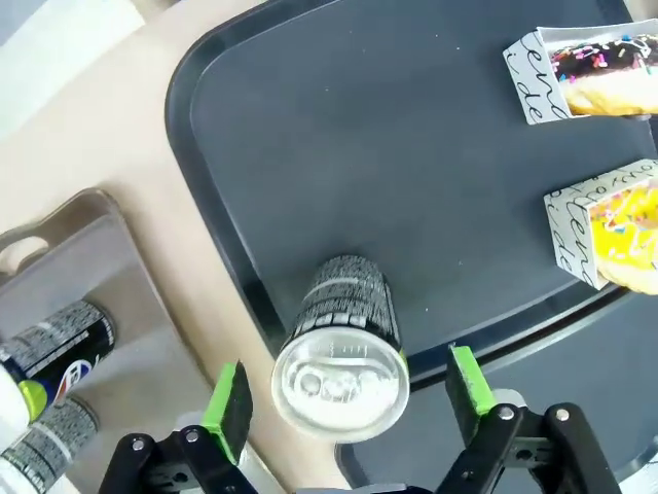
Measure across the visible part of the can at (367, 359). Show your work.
Real size: about 4.8 cm
Edges: (293, 326), (408, 378)
Size in the image = sqrt((408 - 293)^2 + (378 - 326)^2) = 126 px
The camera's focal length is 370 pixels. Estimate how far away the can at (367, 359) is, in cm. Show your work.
Depth = focal length * real size / size in the image = 370 * 4.8 / 126 = 14.1 cm
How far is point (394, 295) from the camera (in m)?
0.241
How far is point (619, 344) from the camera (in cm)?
24.0
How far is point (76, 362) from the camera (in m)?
0.206
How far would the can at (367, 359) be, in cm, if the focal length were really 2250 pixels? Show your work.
Depth = focal length * real size / size in the image = 2250 * 4.8 / 126 = 85.7 cm
